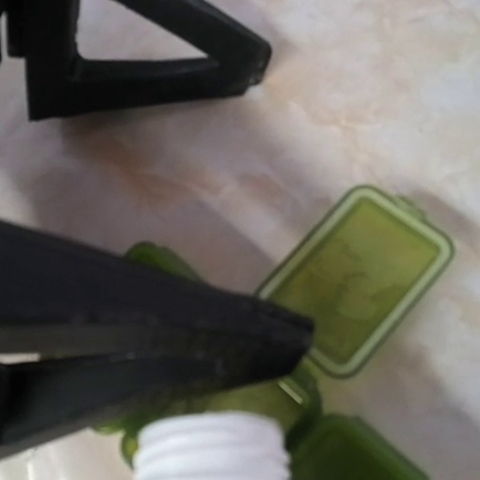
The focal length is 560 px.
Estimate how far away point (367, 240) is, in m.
0.123
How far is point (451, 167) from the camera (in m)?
0.141
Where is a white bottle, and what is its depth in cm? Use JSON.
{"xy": [211, 469], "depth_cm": 8.2}
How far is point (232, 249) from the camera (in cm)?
15.2
